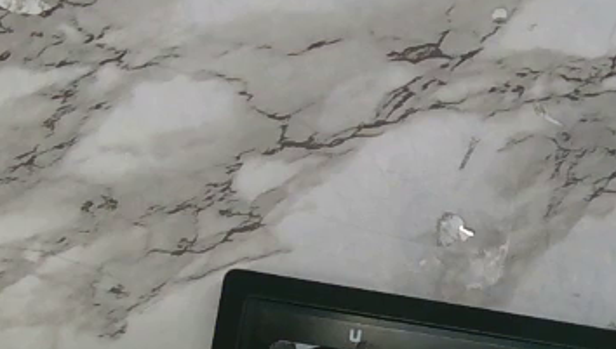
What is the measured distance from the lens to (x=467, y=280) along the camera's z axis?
0.607 ft

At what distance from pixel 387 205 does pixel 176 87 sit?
0.060 m

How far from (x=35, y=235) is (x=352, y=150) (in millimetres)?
79

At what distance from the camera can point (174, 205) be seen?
0.186m

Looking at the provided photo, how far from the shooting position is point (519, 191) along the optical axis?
0.192 metres

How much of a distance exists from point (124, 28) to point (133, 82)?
1.4 centimetres

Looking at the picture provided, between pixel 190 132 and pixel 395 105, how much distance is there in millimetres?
52

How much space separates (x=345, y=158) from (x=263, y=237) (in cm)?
2.8

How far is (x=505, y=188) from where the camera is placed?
19.2cm

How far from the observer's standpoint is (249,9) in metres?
0.199

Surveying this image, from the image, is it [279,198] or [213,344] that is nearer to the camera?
[213,344]

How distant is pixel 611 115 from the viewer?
0.651 ft

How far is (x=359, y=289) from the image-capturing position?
168 mm

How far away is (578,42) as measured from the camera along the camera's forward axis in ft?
0.665

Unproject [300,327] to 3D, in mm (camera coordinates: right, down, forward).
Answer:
(-2, 34, 164)

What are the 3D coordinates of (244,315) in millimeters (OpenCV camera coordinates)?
(-14, 31, 164)

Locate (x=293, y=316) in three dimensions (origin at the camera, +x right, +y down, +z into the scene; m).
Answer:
(-0.003, 0.032, 0.164)

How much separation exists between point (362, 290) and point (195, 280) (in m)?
0.042

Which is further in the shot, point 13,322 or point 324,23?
point 324,23

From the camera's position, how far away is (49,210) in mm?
184

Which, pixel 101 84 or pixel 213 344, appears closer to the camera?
pixel 213 344
